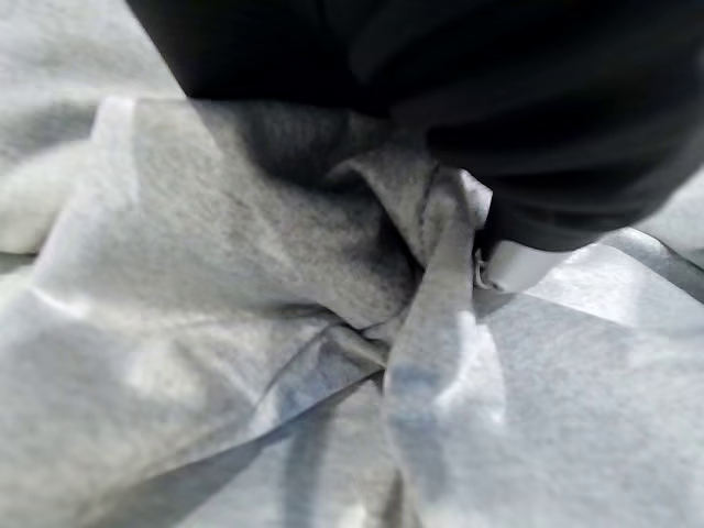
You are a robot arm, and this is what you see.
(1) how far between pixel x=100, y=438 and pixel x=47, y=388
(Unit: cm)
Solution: Roughly 1.9 cm
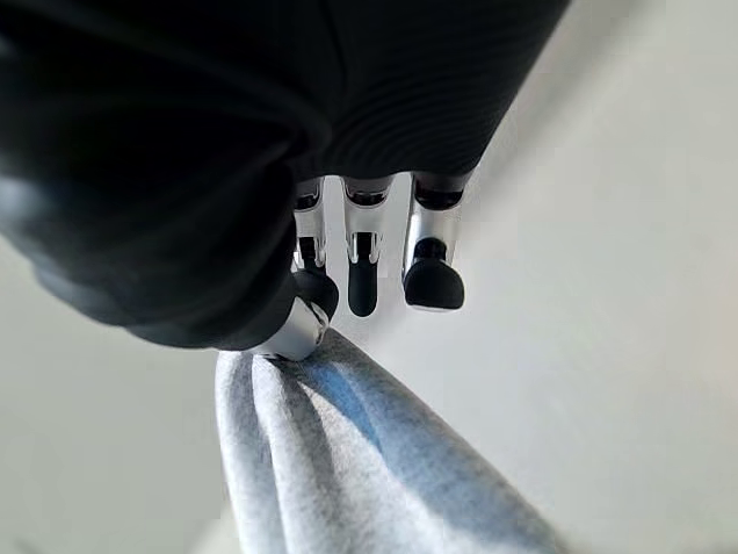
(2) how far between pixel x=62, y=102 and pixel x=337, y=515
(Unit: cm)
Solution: Roughly 10.5 cm
